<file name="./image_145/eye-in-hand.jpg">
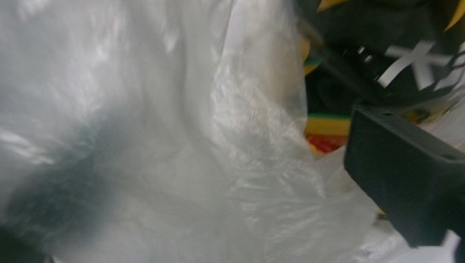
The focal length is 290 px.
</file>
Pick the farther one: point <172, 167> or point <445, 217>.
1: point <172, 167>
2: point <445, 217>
1

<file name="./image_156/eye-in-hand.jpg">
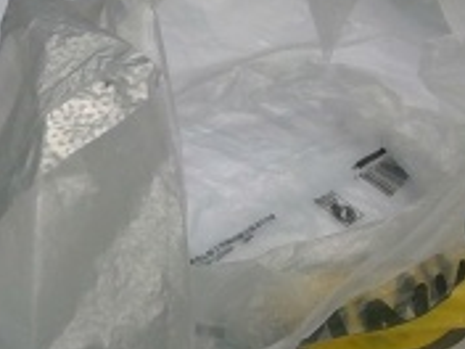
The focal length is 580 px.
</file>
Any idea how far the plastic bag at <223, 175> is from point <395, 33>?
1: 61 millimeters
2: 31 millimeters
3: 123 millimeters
3

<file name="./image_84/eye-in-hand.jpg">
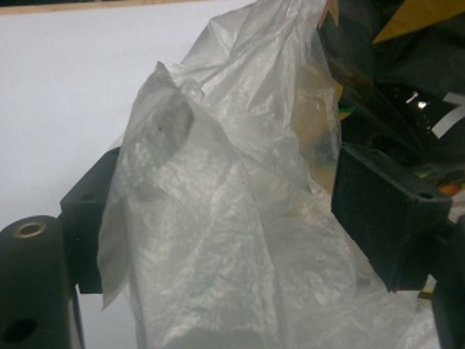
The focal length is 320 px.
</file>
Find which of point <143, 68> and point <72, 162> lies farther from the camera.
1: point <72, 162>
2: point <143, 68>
2

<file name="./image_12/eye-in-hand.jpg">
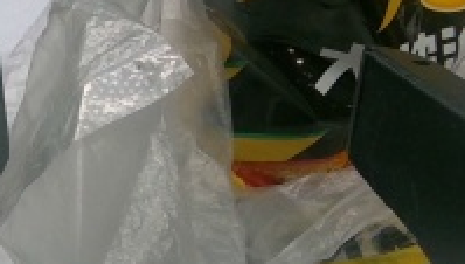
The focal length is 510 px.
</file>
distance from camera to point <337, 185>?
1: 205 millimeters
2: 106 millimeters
1

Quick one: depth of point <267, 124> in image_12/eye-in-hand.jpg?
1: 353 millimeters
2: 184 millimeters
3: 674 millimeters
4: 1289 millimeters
2

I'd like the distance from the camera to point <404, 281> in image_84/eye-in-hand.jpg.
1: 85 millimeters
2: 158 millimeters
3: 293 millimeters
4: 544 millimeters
1

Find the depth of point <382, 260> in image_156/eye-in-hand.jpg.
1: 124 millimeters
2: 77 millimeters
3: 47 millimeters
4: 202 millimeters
4

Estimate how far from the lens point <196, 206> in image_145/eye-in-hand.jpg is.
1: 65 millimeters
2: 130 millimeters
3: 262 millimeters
2

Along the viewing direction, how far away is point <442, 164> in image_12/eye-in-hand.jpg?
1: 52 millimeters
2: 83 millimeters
2

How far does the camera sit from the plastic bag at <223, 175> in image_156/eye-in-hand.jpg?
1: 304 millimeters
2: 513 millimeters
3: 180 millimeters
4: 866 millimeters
1

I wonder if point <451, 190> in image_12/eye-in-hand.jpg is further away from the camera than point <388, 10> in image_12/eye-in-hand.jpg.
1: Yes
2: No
2

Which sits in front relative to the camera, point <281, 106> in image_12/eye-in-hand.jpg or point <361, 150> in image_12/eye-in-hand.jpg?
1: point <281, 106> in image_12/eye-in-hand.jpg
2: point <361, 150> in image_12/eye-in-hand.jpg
2

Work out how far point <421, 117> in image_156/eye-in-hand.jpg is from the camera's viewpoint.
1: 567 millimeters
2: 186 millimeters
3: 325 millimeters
3

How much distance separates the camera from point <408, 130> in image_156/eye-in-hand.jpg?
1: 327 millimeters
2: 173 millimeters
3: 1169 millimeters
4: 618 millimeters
1

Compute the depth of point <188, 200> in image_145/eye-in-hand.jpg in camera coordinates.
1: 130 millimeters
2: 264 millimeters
1

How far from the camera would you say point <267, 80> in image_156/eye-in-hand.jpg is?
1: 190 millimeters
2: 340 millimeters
2

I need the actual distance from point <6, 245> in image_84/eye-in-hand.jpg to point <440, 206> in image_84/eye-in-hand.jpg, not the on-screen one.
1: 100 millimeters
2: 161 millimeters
1

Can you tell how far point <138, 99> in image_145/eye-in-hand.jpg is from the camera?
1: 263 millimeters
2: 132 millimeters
2

